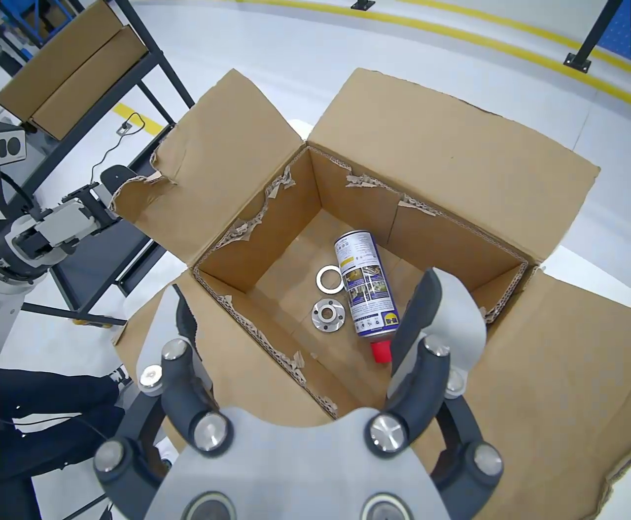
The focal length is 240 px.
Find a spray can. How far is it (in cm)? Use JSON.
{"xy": [363, 289], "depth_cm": 33.8}
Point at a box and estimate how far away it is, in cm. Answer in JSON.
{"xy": [444, 162], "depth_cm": 25.7}
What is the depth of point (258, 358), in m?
0.24
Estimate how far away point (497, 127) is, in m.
0.24
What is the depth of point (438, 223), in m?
0.27
